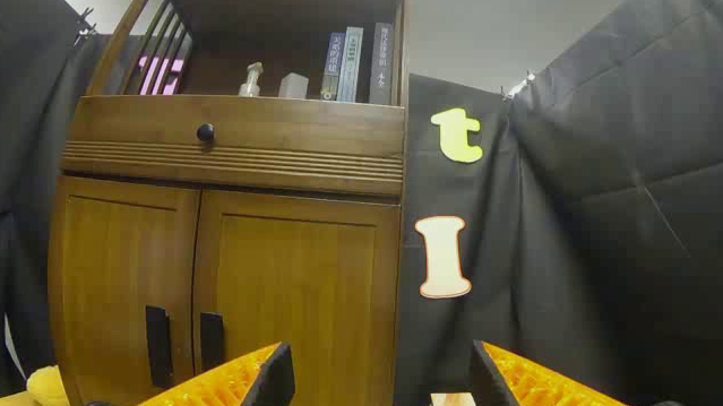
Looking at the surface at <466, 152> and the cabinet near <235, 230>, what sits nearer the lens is the cabinet near <235, 230>.
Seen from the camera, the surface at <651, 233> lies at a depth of 59 cm.
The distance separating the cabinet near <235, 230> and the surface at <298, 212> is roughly 9 cm.
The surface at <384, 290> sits 46 cm from the camera.
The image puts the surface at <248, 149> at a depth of 48 cm.
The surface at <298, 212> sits 47 cm from the camera.
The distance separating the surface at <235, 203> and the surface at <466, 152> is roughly 106 cm.
